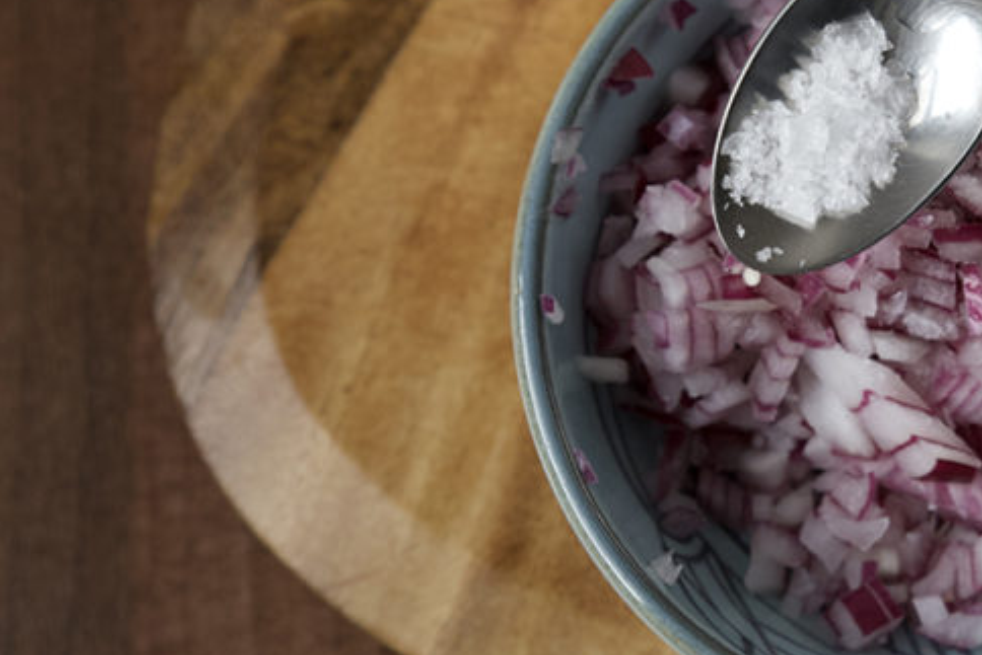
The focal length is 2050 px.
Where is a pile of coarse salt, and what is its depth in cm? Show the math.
Position in the image: (824, 128)
Opposite edges: (767, 207), (887, 39)
Size in pixels = sqrt((887 - 767)^2 + (207 - 39)^2) = 206 px
Physical size ≈ 2.7 cm
Depth = focal length * physical size / size in pixels = 2050 * 2.7 / 206 = 26.9 cm
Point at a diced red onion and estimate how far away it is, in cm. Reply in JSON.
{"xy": [972, 333], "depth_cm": 26.6}
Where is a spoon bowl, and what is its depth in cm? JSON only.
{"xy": [934, 59], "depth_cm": 26.8}
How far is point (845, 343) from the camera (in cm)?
26.8
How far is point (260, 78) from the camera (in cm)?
30.5
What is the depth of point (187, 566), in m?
0.30
